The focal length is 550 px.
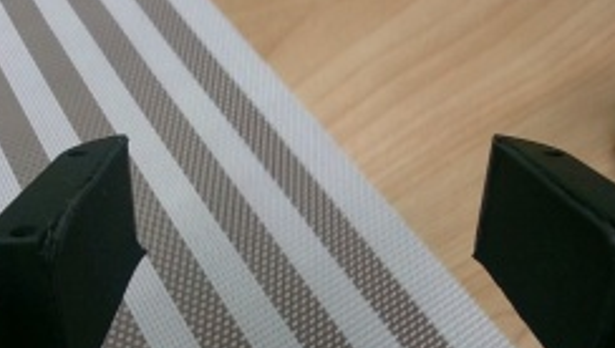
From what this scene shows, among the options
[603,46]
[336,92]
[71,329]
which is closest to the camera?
[71,329]

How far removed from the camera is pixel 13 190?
0.534 feet

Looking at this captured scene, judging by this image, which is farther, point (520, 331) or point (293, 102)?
point (293, 102)

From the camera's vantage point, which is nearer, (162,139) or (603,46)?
(162,139)

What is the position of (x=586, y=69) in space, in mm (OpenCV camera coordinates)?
(107, -40, 218)

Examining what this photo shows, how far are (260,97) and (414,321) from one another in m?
0.09

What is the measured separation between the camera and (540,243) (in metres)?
0.09

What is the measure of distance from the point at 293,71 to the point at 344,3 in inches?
1.79

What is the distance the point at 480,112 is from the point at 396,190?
4.9cm

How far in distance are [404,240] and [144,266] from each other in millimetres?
77

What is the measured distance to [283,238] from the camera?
16.2cm

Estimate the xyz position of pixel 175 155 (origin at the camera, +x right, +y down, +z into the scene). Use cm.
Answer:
(-4.3, -0.6, 17.6)

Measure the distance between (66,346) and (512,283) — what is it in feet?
0.25

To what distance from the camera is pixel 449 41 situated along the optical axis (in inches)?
8.66

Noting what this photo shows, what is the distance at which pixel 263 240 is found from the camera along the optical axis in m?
0.16

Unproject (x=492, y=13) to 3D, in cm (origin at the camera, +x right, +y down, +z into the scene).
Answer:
(7.6, -6.6, 23.2)

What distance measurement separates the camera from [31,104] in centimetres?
18.2

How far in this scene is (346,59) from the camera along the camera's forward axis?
0.21 metres

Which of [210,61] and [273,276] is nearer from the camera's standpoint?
[273,276]

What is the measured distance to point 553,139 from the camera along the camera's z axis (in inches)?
7.70

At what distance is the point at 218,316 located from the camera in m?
0.15

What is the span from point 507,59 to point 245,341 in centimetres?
14.8

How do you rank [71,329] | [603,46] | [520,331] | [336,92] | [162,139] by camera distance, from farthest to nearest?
[603,46] > [336,92] > [162,139] > [520,331] > [71,329]
